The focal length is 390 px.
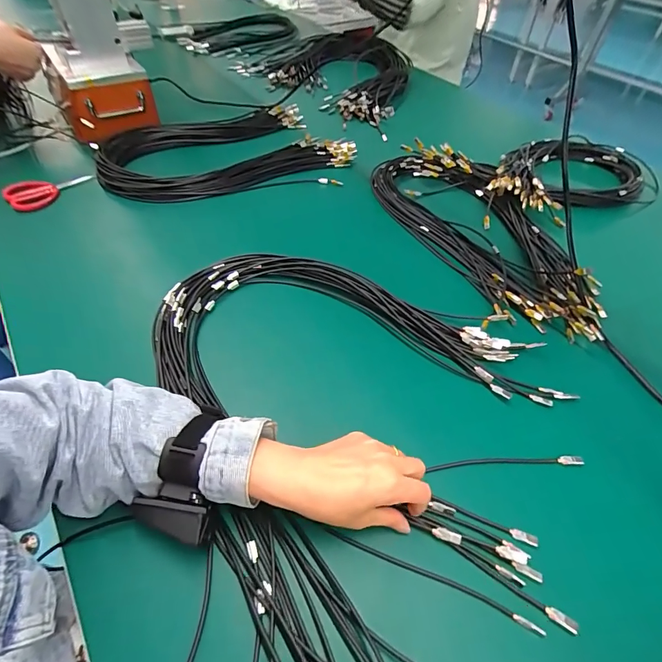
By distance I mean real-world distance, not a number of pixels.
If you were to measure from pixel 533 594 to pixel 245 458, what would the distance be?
267 mm

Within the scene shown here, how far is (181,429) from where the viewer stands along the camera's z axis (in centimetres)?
33.3

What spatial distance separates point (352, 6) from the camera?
5.981 feet

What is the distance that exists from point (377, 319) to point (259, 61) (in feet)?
3.779

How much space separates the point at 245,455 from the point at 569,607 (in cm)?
30.1

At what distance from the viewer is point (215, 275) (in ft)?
1.821

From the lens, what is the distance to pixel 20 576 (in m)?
0.240

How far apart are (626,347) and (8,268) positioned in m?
1.017

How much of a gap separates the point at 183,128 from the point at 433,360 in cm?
73.1

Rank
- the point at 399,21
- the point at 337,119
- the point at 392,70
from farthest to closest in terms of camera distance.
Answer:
the point at 399,21 → the point at 392,70 → the point at 337,119

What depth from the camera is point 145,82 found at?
0.831 metres

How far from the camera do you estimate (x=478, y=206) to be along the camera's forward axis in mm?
758

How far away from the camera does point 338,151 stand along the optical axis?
848 mm

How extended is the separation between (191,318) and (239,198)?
33.4 cm

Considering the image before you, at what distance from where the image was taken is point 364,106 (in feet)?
3.330

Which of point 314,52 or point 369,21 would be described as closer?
point 314,52

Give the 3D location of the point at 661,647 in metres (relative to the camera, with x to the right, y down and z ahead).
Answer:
(0.263, 0.252, 0.309)

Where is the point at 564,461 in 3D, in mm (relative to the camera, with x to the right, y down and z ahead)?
(242, 136, 404)

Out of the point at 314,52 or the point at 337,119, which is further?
the point at 314,52

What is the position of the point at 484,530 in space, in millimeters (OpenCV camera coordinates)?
(140, 182, 355)

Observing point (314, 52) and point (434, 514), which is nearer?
point (434, 514)

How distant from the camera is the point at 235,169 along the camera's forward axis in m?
0.757

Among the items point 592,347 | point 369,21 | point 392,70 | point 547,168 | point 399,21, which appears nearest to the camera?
point 592,347
